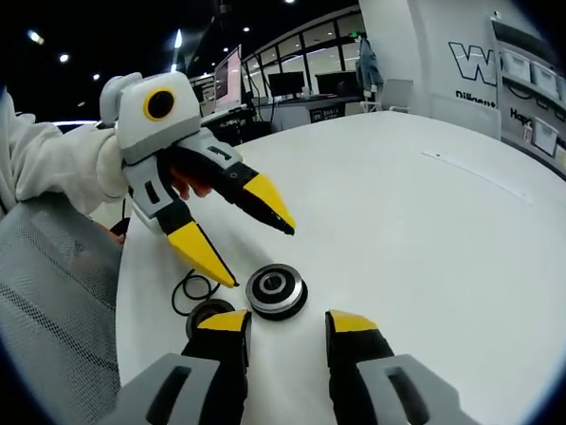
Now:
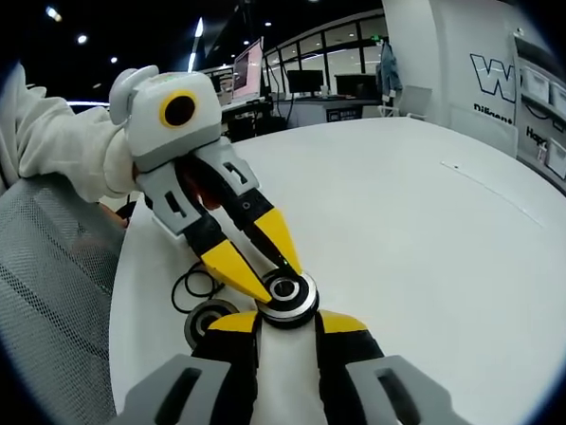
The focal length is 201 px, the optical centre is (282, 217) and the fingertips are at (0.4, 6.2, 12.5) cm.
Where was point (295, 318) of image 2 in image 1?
[283, 310]
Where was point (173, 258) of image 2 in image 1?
[171, 266]
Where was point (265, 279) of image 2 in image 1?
[256, 275]
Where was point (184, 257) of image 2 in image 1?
[181, 265]
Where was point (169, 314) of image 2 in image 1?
[169, 318]
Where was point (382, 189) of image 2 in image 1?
[364, 183]
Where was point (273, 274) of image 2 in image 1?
[263, 270]
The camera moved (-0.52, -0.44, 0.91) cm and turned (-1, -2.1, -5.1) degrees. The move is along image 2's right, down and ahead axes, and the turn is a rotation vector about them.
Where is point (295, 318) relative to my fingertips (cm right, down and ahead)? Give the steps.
In image 1: (283, 310)
Lens distortion: too large to triangulate
Estimated depth ~ 11.0 cm
Right of the camera ~ 0.7 cm
Down from the camera ~ 6.1 cm
Offset = (right, down, depth) - fingertips = (0.7, 6.1, 11.0) - (0.4, 6.2, 12.5) = (0.3, -0.1, -1.5) cm
Between the fingers? yes
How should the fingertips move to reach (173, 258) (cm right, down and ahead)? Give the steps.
In image 1: (171, 266)
Lens distortion: too large to triangulate
Estimated depth ~ 18.6 cm
Right of the camera ~ -11.5 cm
Down from the camera ~ 4.3 cm
Offset = (right, down, depth) - fingertips = (-11.5, 4.3, 18.6) - (0.4, 6.2, 12.5) = (-11.9, -1.9, 6.1) cm
Between the fingers? no
